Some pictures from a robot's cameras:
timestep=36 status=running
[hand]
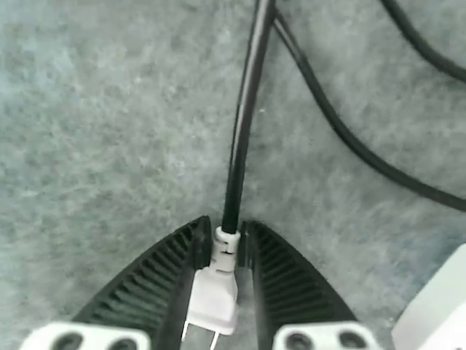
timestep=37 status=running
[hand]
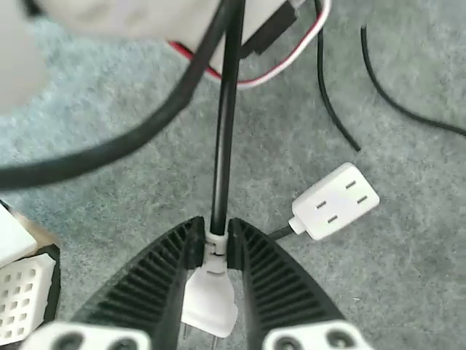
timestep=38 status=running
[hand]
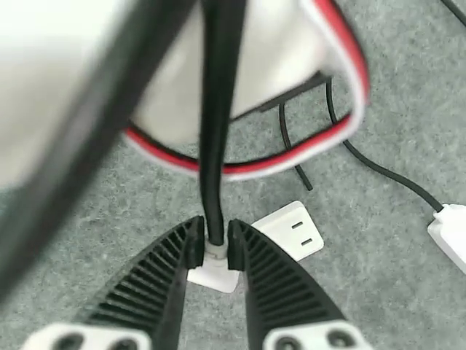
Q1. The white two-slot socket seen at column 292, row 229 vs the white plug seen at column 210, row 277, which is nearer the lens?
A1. The white plug.

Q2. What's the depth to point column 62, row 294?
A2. Approximately 8.2 inches.

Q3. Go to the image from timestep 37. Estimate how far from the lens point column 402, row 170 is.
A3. Approximately 9.0 inches.

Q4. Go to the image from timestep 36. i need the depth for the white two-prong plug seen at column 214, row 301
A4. Approximately 4.9 inches.

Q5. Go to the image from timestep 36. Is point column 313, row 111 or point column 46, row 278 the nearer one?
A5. Point column 313, row 111.

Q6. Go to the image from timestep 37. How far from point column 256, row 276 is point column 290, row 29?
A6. Approximately 7.0 inches.

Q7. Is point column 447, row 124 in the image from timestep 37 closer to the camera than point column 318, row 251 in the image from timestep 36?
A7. No.

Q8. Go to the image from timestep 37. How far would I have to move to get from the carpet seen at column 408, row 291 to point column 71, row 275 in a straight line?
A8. Approximately 9.5 inches.

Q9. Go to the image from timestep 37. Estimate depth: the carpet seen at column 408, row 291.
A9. Approximately 9.4 inches.

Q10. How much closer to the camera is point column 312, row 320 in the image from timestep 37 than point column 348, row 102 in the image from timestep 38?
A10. 5.6 inches.

